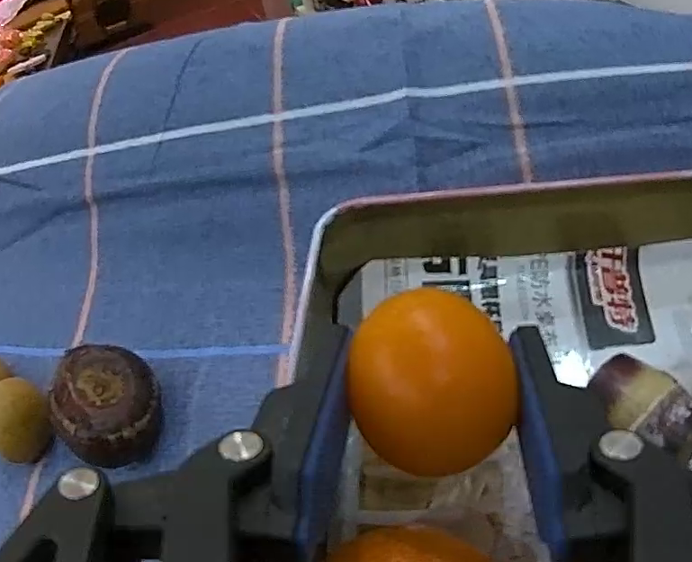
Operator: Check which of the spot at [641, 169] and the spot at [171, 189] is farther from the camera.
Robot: the spot at [171, 189]
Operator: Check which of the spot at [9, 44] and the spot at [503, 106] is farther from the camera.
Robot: the spot at [9, 44]
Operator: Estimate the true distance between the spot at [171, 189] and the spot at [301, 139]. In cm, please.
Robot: ~5.8 centimeters
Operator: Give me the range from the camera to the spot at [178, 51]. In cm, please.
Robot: ~22.7 centimeters
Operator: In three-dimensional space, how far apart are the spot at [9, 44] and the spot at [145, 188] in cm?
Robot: ~189.9 centimeters
